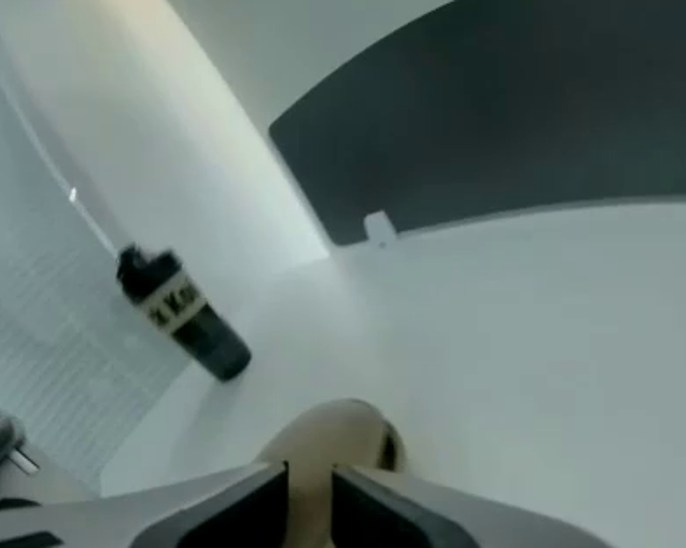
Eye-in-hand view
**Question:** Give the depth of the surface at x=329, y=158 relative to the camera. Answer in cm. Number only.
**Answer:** 39.8

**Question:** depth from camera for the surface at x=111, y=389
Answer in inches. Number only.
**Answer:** 15.2

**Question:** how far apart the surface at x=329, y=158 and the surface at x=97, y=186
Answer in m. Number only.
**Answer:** 0.469

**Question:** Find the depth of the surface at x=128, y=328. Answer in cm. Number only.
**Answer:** 43.6

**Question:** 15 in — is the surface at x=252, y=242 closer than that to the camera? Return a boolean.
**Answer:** false

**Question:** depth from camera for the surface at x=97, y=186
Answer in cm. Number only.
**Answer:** 41.2

